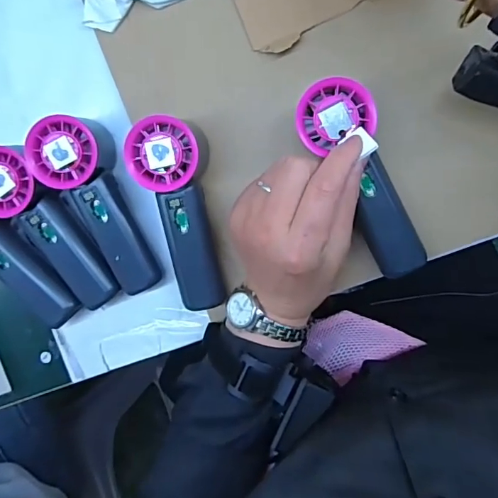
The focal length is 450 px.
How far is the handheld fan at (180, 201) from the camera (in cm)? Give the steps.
Endpoints: (144, 117), (222, 304)
Physical size ≈ 16.4 cm
Size in the image = sqrt((222 - 144)^2 + (304 - 117)^2) = 203 px
Distance from the camera = focal length * physical size / size in the image = 450 * 16.4 / 203 = 36.4 cm
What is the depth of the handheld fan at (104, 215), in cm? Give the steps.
Endpoints: (39, 120), (161, 277)
Physical size ≈ 16.6 cm
Size in the image = sqrt((161 - 39)^2 + (277 - 120)^2) = 199 px
Distance from the camera = focal length * physical size / size in the image = 450 * 16.6 / 199 = 37.5 cm
